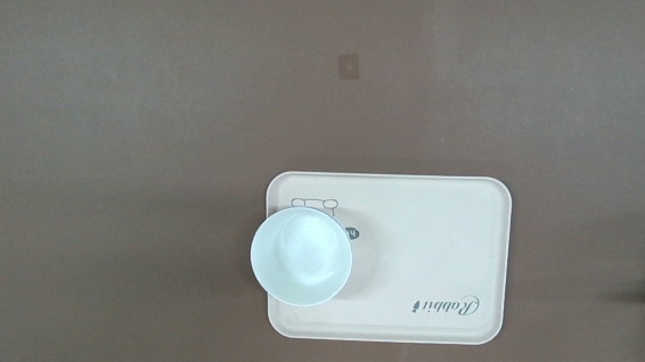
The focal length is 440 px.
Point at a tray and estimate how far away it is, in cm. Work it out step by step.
Pixel: (429, 237)
Edges: (384, 340), (390, 175)
Size in pixels = √((390 − 384)² + (340 − 175)²) = 165 px
True size ≈ 21.9 cm
Depth = focal length × true size / size in pixels = 440 × 21.9 / 165 = 58.4 cm
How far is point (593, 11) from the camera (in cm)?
51.4
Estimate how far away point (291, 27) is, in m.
0.53
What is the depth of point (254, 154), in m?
0.56
